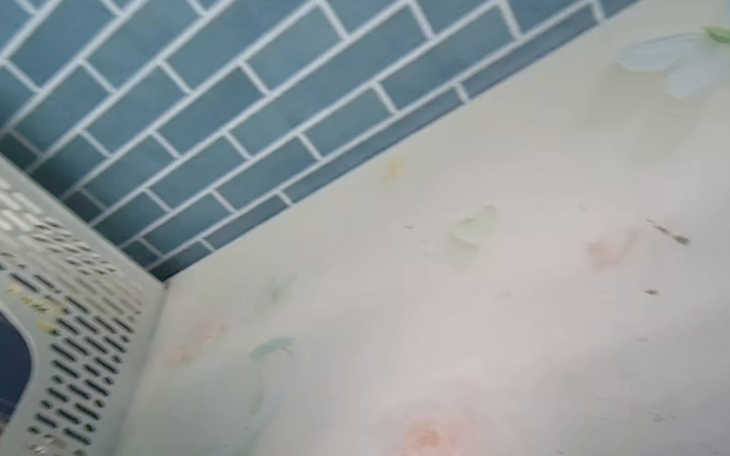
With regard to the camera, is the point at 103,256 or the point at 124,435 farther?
the point at 103,256

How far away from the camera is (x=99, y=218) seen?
641 mm

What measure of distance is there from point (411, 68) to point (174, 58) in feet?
0.714

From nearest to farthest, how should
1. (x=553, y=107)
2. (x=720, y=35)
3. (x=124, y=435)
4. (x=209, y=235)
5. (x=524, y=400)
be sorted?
(x=524, y=400) < (x=720, y=35) < (x=553, y=107) < (x=124, y=435) < (x=209, y=235)

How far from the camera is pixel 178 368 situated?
51.3cm

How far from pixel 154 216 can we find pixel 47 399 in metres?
0.234

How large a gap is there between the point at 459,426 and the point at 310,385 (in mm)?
130

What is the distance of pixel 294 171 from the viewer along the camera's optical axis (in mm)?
600

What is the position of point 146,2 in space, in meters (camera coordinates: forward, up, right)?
(0.494, 0.176, -0.186)

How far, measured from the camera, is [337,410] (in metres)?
0.358

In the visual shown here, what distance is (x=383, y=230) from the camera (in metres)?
0.459

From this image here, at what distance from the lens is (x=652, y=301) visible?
280 mm

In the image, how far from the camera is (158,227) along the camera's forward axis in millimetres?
649

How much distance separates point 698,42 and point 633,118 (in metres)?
0.066

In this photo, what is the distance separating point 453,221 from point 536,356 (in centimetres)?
13.9

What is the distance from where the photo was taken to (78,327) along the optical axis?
518 millimetres

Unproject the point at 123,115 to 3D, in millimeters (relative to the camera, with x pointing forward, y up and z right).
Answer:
(560, 100, -239)

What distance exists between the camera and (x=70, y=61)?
1.733 ft

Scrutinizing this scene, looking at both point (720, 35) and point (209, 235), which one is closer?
point (720, 35)

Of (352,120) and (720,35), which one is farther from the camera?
(352,120)

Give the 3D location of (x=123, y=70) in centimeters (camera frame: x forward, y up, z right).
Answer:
(53.2, 13.3, -22.6)

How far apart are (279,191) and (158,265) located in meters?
0.195

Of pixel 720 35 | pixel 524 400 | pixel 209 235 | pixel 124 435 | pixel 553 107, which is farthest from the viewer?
pixel 209 235
